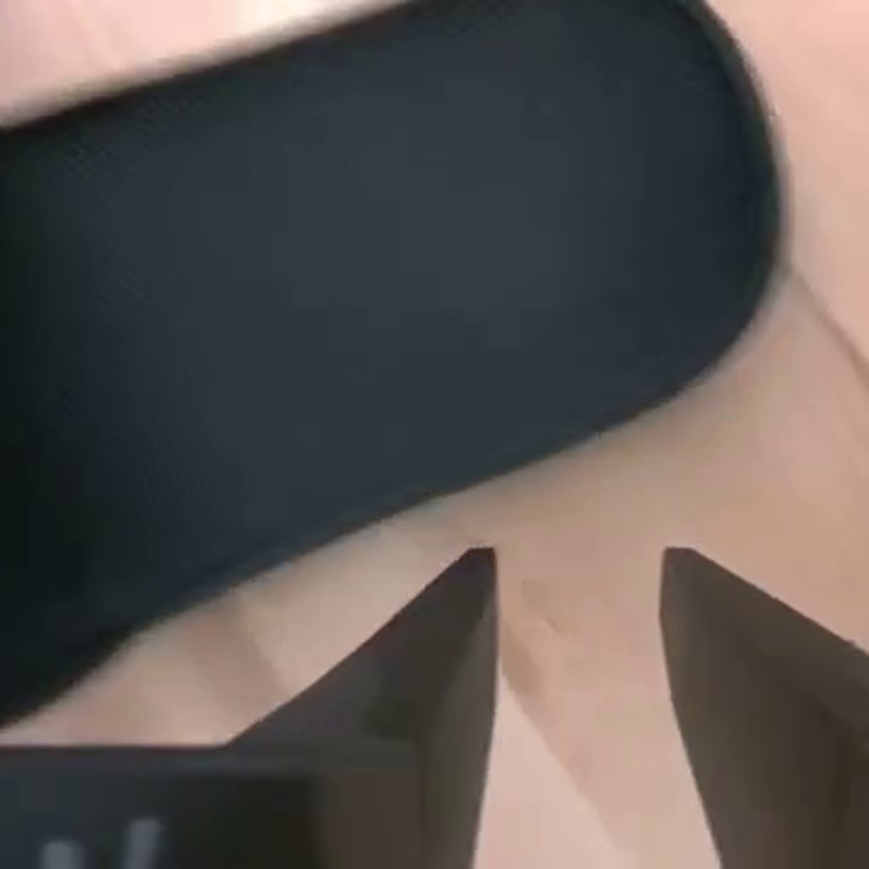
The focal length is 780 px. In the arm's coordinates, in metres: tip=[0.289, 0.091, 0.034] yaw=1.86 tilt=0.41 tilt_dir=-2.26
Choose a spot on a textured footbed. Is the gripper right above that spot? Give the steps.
Textured footbed: pixel (170, 324)
Where the gripper would land: (625, 524)
Gap right in the picture ~ -0.080 m
Gap up in the picture ~ 0.039 m
Picture right, in the arm's axes = (cos(yaw), sin(yaw)) = (cos(1.86), sin(1.86)) = (-0.285, 0.958)
Picture up, in the arm's axes = (-sin(yaw), cos(yaw)) = (-0.958, -0.285)
Move = gap right * picture right + gap up * picture up = -0.080 * (-0.285, 0.958) + 0.039 * (-0.958, -0.285) = (-0.015, -0.088) m
Target = tip + move = (0.289, 0.091) + (-0.015, -0.088) = (0.274, 0.003) m
Length of the move = sqrt((-0.015)**2 + (-0.088)**2) = 0.089 m
Lined up (within 0.02 m)? 0.089 >= 0.02, so no
